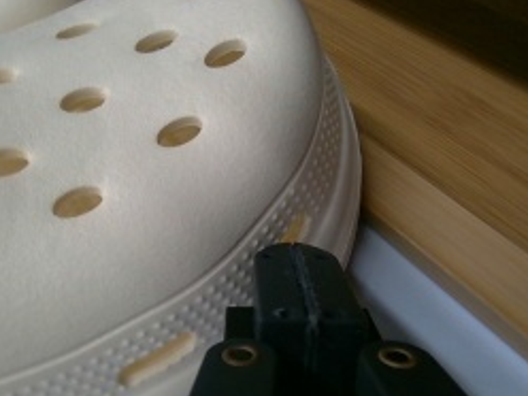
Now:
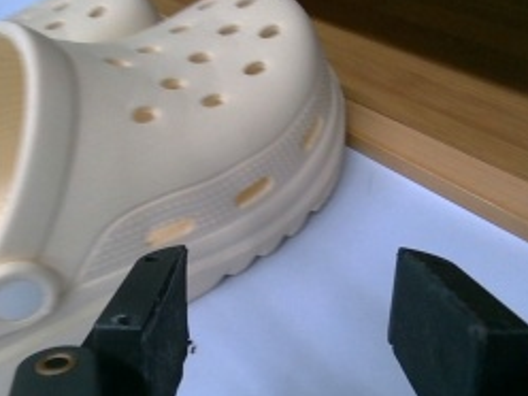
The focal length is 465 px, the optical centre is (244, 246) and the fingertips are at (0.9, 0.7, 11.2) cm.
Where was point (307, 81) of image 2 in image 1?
[276, 165]
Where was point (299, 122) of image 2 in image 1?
[254, 240]
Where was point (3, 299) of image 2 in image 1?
out of view
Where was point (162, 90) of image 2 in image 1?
out of view
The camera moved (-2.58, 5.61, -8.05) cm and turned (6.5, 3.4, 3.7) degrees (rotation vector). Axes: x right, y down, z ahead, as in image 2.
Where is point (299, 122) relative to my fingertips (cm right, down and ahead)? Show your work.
Match in image 1: (254, 240)
Lens distortion: small
Corrected for the turn = (254, 240) rotated by (-6.5, -3.4, -3.7) degrees = (228, 293)
Shift in y = 293 - 122 = 171 px
Pixels from centre = 293 - 246 = 47 px
Depth = (focal length × move down - pixels from centre × move ahead) / shift = (465 × 5.61 - 47 × (-8.05)) / 171 = (2608.65 - (-378.35)) / 171 = 2987 / 171 = 17.5 cm
Right of the camera = (x - centre x) × depth / focal length = (299 - 244) × 17.5 / 465 = 2.1 cm
Down from the camera = (y - centre y) × depth / focal length = (122 - 246) × 17.5 / 465 = -4.7 cm
Offset = (right, down, depth) - fingertips = (2.1, -4.7, 17.5) - (0.9, 0.7, 11.2) = (1.2, -5.4, 6.3) cm
Between the fingers? no
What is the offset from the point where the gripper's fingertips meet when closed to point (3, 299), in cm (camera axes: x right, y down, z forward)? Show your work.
Match in image 1: out of view, so can't triangulate
Depth ≈ 14.6 cm
Right of the camera = (x - centre x) × depth / focal length = (3 - 244) × 14.6 / 465 = -7.6 cm
Down from the camera = (y - centre y) × depth / focal length = (299 - 246) × 14.6 / 465 = 1.7 cm
Offset = (right, down, depth) - fingertips = (-7.6, 1.7, 14.6) - (0.9, 0.7, 11.2) = (-8.5, 1.0, 3.4) cm
Between the fingers? no
